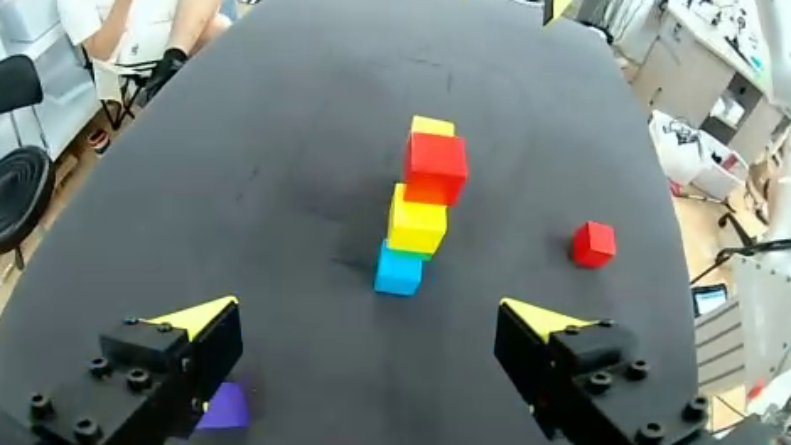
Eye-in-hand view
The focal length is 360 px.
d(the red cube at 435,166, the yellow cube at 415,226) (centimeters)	3.6
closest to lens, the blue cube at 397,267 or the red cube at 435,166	red cube
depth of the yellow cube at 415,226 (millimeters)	196
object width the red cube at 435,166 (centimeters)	3.4
